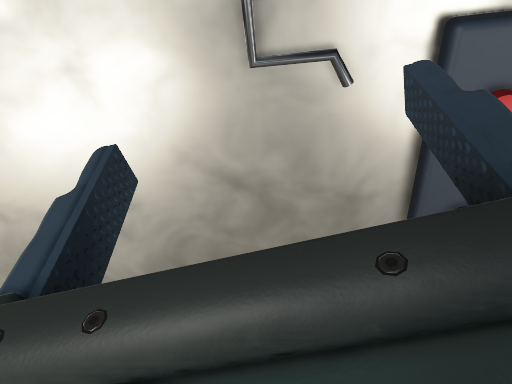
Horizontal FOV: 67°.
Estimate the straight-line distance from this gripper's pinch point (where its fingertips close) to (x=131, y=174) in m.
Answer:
0.056

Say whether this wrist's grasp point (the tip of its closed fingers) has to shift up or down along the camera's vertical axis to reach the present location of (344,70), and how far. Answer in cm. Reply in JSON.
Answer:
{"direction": "up", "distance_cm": 5.1}

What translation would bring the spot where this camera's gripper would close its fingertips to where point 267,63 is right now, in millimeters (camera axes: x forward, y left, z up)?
(87, -6, 54)

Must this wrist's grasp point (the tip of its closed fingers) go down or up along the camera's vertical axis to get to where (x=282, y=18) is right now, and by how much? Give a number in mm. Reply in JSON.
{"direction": "up", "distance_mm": 78}

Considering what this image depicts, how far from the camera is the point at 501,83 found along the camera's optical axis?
238mm

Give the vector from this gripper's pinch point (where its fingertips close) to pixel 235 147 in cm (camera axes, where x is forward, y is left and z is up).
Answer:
(13.3, 1.6, 0.8)

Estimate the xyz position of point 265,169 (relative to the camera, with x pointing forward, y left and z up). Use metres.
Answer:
(0.297, -0.007, 0.017)

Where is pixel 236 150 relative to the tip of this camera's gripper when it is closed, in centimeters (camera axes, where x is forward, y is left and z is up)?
(13.5, 1.5, 0.6)

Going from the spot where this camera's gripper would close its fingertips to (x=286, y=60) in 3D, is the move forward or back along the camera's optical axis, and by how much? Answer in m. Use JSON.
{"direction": "forward", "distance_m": 0.086}

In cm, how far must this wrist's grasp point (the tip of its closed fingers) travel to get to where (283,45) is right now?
11.1

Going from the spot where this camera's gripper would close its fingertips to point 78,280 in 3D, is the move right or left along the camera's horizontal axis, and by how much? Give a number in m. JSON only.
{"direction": "left", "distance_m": 0.052}

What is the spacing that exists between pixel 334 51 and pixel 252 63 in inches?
1.98

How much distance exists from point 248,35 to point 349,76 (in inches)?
2.71

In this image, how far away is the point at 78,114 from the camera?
0.265m

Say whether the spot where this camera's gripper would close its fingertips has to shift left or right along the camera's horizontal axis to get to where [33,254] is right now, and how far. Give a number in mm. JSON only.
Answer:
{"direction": "left", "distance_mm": 63}

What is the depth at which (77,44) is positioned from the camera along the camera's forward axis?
9.28 inches

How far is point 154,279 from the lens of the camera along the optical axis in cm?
7.0

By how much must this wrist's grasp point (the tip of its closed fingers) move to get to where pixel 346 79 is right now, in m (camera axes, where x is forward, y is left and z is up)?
(0.094, -0.057, 0.047)

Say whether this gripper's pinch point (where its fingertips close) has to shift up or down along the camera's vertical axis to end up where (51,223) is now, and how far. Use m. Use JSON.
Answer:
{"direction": "down", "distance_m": 0.034}
